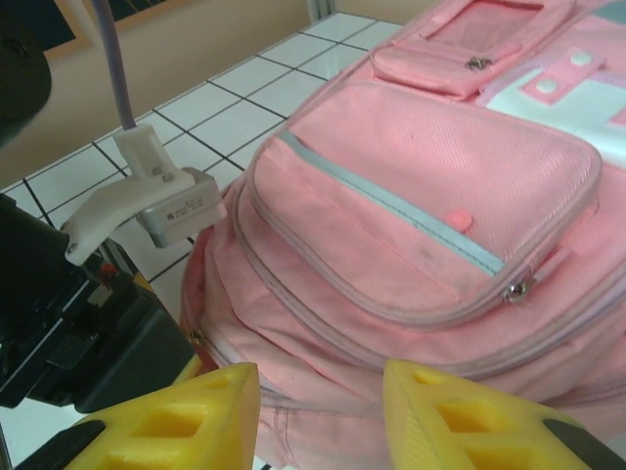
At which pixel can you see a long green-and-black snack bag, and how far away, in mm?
No long green-and-black snack bag visible
